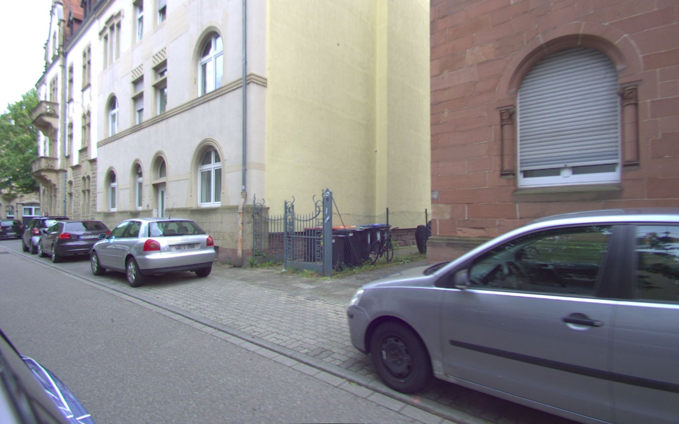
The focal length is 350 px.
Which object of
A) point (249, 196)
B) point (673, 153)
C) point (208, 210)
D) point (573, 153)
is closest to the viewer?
point (673, 153)

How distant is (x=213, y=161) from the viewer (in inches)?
464

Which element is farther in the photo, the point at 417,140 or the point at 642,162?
the point at 417,140

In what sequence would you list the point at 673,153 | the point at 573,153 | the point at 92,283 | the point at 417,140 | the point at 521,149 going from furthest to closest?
1. the point at 417,140
2. the point at 92,283
3. the point at 521,149
4. the point at 573,153
5. the point at 673,153

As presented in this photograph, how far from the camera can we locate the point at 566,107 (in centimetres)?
526

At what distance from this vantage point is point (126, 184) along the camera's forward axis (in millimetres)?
16347

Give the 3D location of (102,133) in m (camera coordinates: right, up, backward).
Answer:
(-12.26, 3.97, -18.65)

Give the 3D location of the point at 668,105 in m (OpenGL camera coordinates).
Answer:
(4.12, 1.26, -4.35)

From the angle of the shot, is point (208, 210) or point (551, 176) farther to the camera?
point (208, 210)

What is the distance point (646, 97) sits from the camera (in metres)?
4.50

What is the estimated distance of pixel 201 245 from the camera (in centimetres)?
784

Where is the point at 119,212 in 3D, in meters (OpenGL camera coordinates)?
(-10.17, -0.07, -16.68)

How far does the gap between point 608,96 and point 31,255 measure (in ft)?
60.3

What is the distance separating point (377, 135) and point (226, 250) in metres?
7.59

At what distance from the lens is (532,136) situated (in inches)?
219

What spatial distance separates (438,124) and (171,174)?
1059 centimetres

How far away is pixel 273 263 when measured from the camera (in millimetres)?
10182

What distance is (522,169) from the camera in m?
5.67

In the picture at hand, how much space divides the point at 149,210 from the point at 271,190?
715 cm

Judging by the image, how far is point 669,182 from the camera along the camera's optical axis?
4348 mm

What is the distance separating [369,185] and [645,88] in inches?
392

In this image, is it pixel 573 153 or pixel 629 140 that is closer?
pixel 629 140

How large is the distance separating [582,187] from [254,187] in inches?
302
